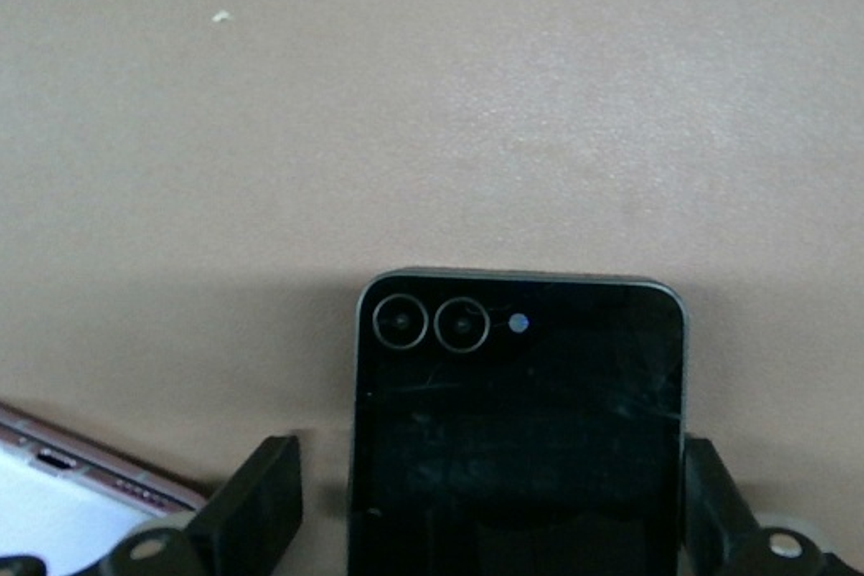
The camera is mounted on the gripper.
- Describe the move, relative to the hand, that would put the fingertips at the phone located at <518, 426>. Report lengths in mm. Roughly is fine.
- Roughly 8 mm right, 18 mm up and 26 mm back.
